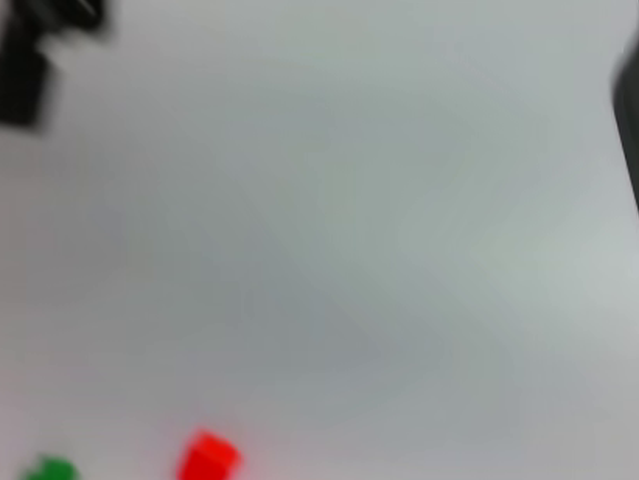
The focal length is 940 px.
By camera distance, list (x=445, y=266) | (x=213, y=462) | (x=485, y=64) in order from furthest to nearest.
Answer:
(x=485, y=64), (x=445, y=266), (x=213, y=462)

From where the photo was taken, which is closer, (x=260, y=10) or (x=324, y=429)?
(x=324, y=429)

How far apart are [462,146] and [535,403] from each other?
10.6 centimetres

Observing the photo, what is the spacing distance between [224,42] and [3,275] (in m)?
0.131

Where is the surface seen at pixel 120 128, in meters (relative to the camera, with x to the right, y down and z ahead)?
(-0.075, -0.042, 0.358)

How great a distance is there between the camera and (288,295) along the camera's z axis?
0.326 m

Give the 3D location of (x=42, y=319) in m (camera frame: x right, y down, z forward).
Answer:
(-0.091, 0.026, 0.314)

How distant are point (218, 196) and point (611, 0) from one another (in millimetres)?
200

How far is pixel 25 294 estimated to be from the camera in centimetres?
31.8

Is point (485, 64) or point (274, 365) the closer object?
point (274, 365)

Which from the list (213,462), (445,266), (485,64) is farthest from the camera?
(485,64)

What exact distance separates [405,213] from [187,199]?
8.0 cm

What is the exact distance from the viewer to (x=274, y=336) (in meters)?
0.318

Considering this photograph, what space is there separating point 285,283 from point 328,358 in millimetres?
31

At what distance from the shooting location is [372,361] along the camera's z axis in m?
0.316

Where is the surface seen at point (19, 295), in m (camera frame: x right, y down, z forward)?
(-0.100, 0.019, 0.318)

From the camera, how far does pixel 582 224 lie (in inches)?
13.91

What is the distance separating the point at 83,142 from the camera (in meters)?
0.353

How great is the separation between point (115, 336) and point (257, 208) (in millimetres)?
69

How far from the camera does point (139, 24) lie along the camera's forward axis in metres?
0.386

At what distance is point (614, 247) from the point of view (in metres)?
0.349

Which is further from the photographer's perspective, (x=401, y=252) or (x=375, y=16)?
(x=375, y=16)

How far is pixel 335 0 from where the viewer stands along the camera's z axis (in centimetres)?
40.2
